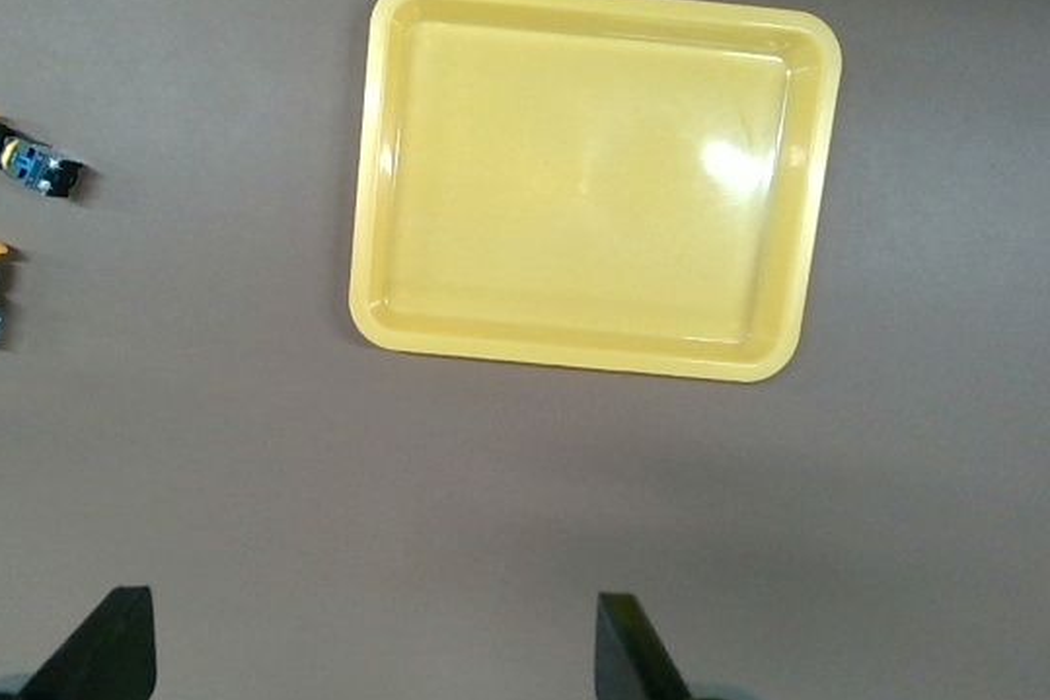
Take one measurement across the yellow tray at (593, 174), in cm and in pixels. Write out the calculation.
Actual span ~ 33.4 cm
Opposite edges: (362, 157), (819, 201)
Apparent span = sqrt((819 - 362)**2 + (201 - 157)**2) = 459 px
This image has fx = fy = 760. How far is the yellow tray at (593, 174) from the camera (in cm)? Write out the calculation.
Depth = focal length * actual span / apparent span = 760 * 33.4 / 459 = 55.3 cm
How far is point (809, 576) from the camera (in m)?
0.61
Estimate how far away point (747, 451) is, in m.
0.59
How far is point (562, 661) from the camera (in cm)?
61.9
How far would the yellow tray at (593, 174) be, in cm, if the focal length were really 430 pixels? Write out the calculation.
Depth = focal length * actual span / apparent span = 430 * 33.4 / 459 = 31.3 cm
